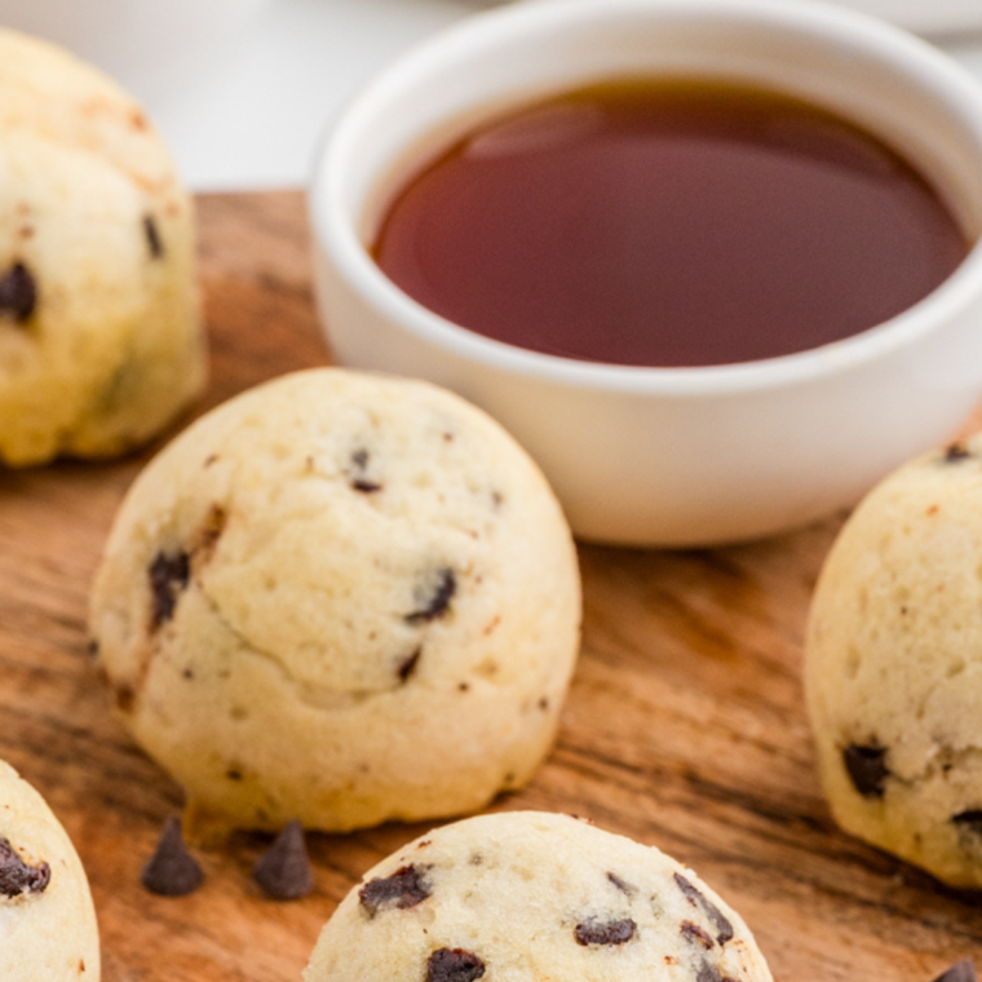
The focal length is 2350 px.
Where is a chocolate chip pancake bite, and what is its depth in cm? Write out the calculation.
Pixel: (339, 609)
Edge pixels: (94, 644), (575, 566)
Size in the image = √((575 - 94)² + (644 - 566)²) = 487 px
Actual size ≈ 4.2 cm
Distance = focal length · actual size / size in the image = 2350 · 4.2 / 487 = 20.3 cm
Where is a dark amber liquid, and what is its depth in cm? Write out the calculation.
Pixel: (668, 225)
Edge pixels: (379, 235), (958, 225)
Size in the image = √((958 - 379)² + (235 - 225)²) = 579 px
Actual size ≈ 5.8 cm
Distance = focal length · actual size / size in the image = 2350 · 5.8 / 579 = 23.5 cm
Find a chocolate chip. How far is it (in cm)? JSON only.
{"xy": [172, 865], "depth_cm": 20.0}
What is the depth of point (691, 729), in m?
0.218
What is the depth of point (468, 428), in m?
0.210
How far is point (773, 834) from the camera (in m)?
0.208
